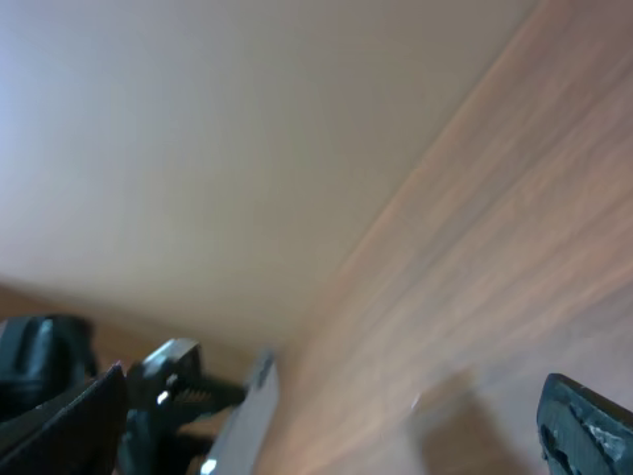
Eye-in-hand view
Query: Depth estimate for the spot at pixel (518, 201), please.
Result: ~36.5 centimetres
Query: How far away does the spot at pixel (153, 285) sit from the point where this was shot?
Result: ~97.4 centimetres
Query: Is it the case that the spot at pixel (281, 376) is closer to the camera than the spot at pixel (431, 297)? Answer yes or no.
Result: No
Query: Distance of the spot at pixel (596, 160) from the lens?
Result: ~29.3 centimetres
Query: Which one is deeper in the image, the spot at pixel (125, 259) or the spot at pixel (177, 417)?
Result: The spot at pixel (125, 259)
